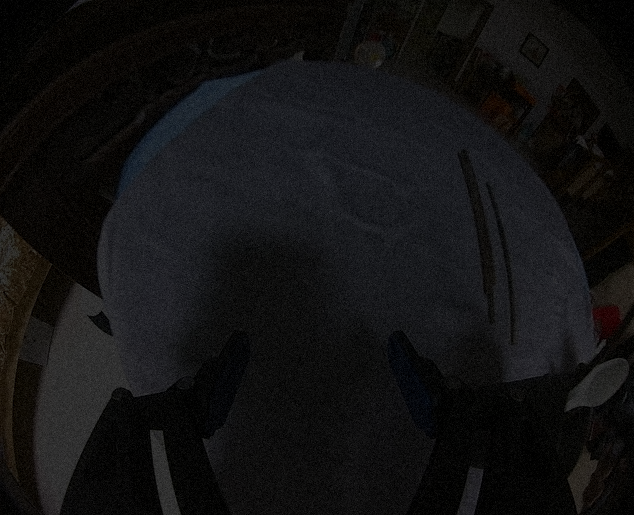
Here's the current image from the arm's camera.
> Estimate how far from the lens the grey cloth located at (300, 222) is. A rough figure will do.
around 19 centimetres
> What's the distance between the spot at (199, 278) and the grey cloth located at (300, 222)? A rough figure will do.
around 9 centimetres
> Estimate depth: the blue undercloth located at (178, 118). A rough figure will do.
around 22 centimetres
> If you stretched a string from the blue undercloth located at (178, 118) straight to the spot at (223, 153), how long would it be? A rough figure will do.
around 11 centimetres
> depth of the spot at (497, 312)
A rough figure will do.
around 20 centimetres
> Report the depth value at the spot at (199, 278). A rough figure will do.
around 16 centimetres
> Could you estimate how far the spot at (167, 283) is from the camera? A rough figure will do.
around 15 centimetres
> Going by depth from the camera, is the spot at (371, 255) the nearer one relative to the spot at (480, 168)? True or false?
true
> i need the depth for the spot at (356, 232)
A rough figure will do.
around 20 centimetres
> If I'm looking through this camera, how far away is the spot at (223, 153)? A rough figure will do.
around 21 centimetres
